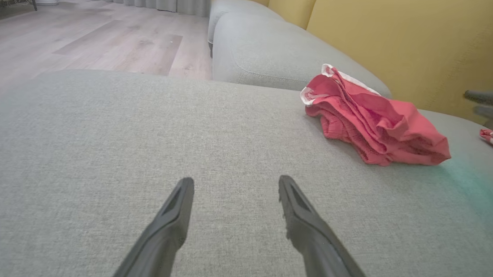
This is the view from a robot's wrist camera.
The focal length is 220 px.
Input: The garment at pixel (375,122) less wide than 5.7 inches? Yes or no?
Output: Yes
Input: Can you estimate how long the garment at pixel (375,122) is, in inches?
Output: 8.1
Input: Tell me which of the yellow cushion at pixel (435,41) and the garment at pixel (375,122) sits nearer to the lens.
Output: garment
